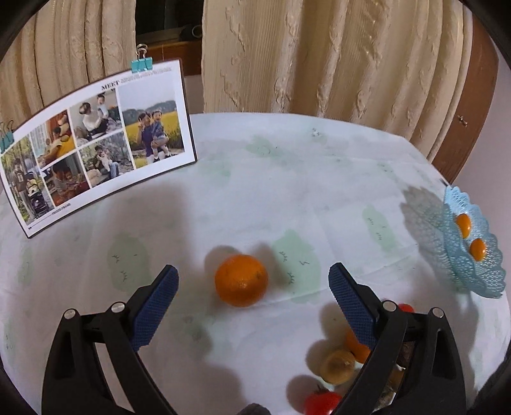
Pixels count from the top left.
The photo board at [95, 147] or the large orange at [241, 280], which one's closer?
the large orange

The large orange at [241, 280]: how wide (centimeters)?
around 3.7 cm

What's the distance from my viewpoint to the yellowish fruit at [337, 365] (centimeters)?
around 9.3 cm

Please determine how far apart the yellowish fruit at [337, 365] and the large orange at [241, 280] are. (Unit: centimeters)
around 9.3 cm

